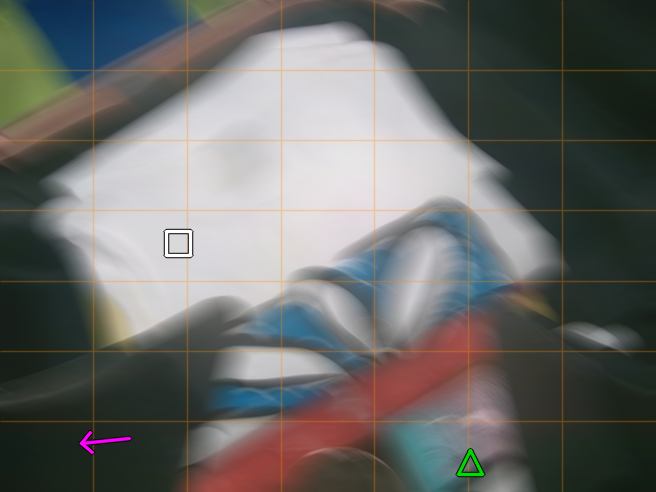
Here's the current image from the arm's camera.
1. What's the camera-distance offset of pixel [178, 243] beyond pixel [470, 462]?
approx. 0.073 metres
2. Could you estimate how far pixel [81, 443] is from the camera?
approx. 0.071 metres
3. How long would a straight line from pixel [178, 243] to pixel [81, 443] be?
approx. 0.232 metres
